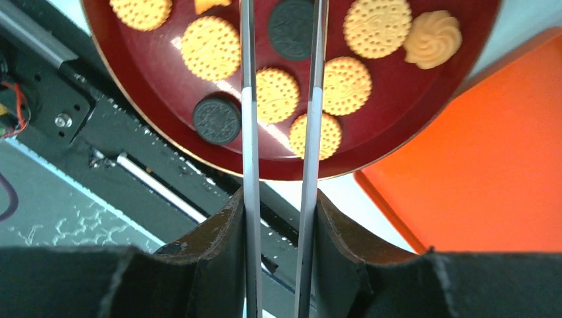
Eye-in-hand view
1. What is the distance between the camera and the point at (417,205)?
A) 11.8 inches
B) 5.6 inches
A)
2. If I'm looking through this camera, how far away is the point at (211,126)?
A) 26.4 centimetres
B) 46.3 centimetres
A)
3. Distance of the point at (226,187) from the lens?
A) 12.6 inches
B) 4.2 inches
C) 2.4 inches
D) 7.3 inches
A)
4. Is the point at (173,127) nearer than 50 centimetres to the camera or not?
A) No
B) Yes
B)
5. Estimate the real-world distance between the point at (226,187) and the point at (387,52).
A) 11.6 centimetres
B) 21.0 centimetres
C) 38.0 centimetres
B)
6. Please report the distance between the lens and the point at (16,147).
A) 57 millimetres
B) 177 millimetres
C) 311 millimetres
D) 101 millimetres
C)
